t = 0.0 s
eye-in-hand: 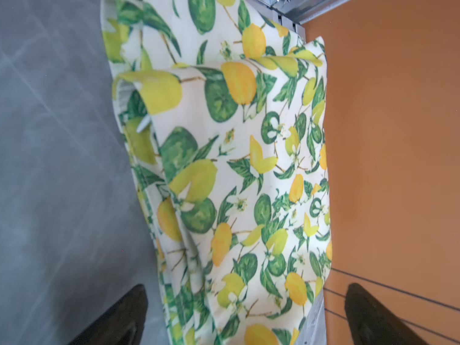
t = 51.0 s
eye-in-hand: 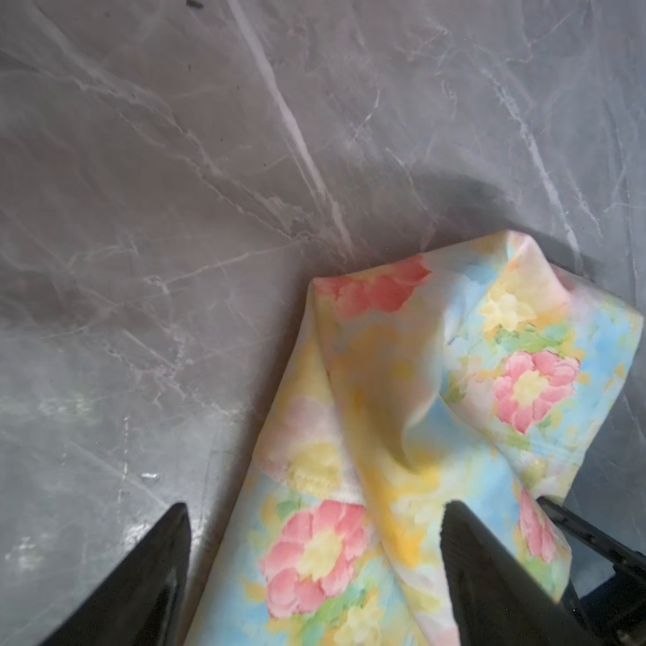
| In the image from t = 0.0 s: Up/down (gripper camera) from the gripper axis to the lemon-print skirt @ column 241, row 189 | up |
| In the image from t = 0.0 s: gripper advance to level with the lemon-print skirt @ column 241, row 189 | 5 cm |
